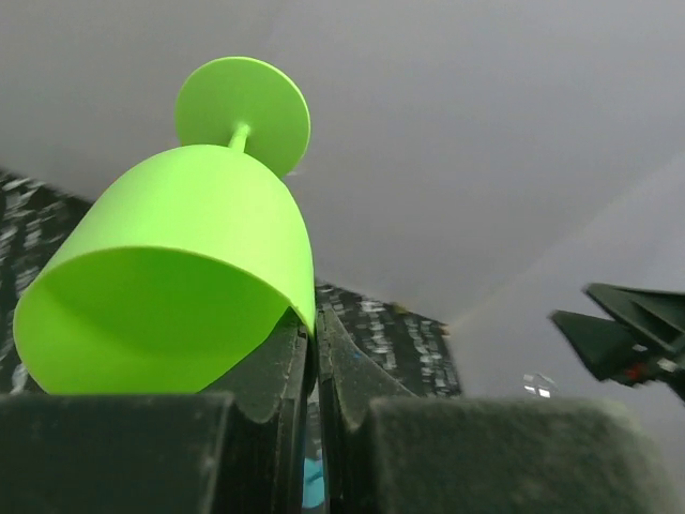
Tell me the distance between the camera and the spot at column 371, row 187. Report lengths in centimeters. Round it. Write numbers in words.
ninety-one centimetres
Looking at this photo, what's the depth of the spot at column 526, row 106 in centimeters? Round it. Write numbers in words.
eighty-one centimetres
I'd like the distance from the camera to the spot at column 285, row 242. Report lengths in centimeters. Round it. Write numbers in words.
fourteen centimetres
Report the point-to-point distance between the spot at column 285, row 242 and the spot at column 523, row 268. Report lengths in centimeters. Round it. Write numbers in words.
one hundred ten centimetres
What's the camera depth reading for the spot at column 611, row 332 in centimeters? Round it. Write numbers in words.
forty-eight centimetres
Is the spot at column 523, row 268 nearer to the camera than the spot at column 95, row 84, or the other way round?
the spot at column 95, row 84
